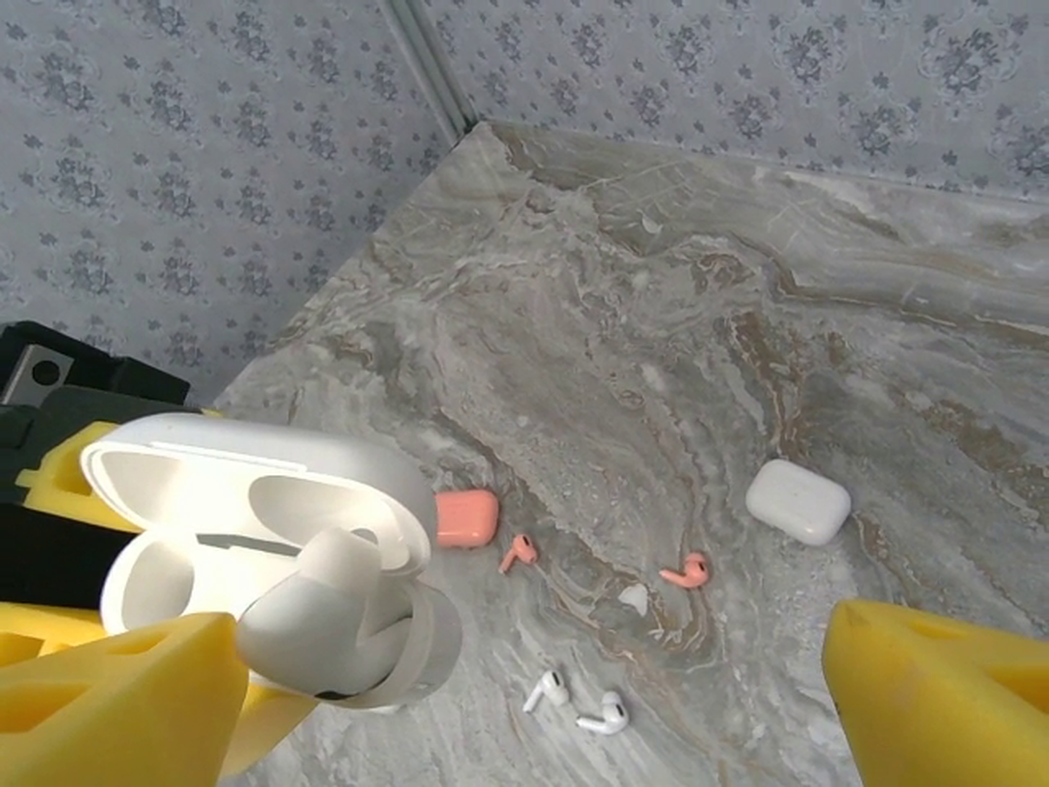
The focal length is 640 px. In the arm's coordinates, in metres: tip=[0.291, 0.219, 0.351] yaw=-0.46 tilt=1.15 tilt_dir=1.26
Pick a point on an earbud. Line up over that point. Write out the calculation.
Earbud: pixel (328, 610)
Going straight down, the gripper lands: below the picture
Gap right in the picture ≈ -0.024 m
Gap up in the picture ≈ 0.001 m
Picture right, in the arm's axes = (cos(yaw), sin(yaw)) = (cos(-0.46), sin(-0.46)) = (0.896, -0.444)
Picture up, in the arm's axes = (-sin(yaw), cos(yaw)) = (0.444, 0.896)
Move = gap right × picture right + gap up × picture up = -0.024 × (0.896, -0.444) + 0.001 × (0.444, 0.896) = (-0.021, 0.012) m
Target = tip + move = (0.291, 0.219) + (-0.021, 0.012) = (0.270, 0.231) m
Length of the move = √((-0.021)² + 0.012²) = 0.024 m
Lined up already (within 0.02 m)? 0.024 ≥ 0.02, so no
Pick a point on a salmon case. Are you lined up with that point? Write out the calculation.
Salmon case: pixel (466, 518)
Going straight down, the gripper lands: below the picture
Gap right in the picture ≈ -0.161 m
Gap up in the picture ≈ 0.198 m
Picture right, in the arm's axes = (cos(yaw), sin(yaw)) = (cos(-0.46), sin(-0.46)) = (0.896, -0.444)
Picture up, in the arm's axes = (-sin(yaw), cos(yaw)) = (0.444, 0.896)
Move = gap right × picture right + gap up × picture up = -0.161 × (0.896, -0.444) + 0.198 × (0.444, 0.896) = (-0.056, 0.249) m
Target = tip + move = (0.291, 0.219) + (-0.056, 0.249) = (0.235, 0.468) m
Length of the move = √((-0.056)² + 0.249²) = 0.255 m
Lined up (within 0.02 m)? 0.255 ≥ 0.02, so no
